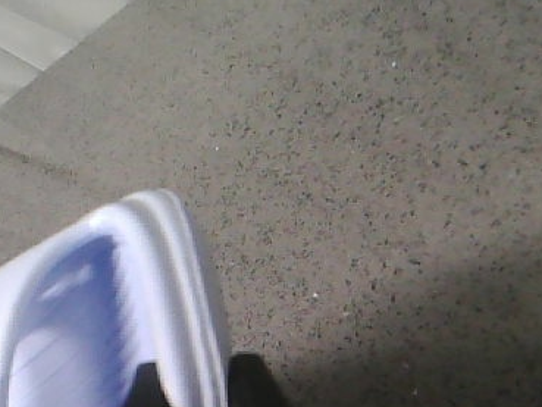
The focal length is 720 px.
range to the surface at [407, 33]: 39.7 cm
range to the surface at [363, 246]: 36.1 cm
range to the surface at [536, 179]: 30.8 cm
